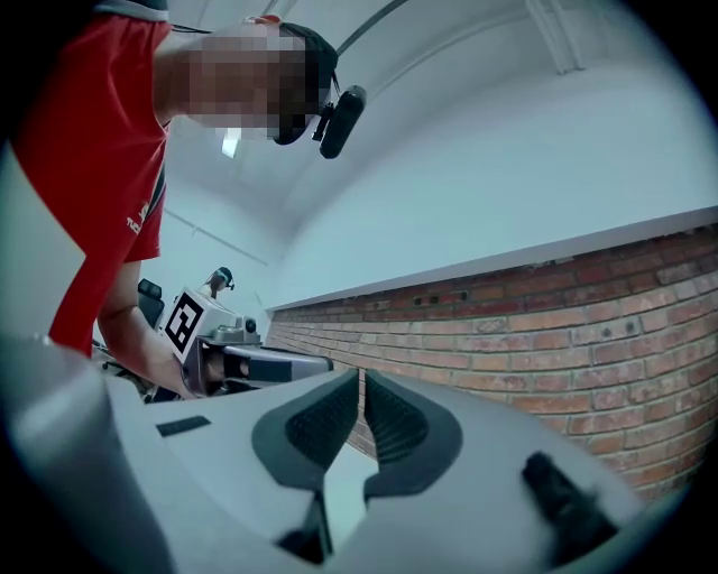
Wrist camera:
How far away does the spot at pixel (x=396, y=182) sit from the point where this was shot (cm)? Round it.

about 102 centimeters

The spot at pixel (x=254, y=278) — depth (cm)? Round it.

about 251 centimeters

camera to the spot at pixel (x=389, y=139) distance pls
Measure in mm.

about 1489 millimeters

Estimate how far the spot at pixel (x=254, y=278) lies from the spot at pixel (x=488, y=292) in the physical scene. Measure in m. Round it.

about 2.97 meters

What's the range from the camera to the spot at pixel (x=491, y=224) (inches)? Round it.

about 18 inches

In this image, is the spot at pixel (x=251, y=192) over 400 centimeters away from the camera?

no

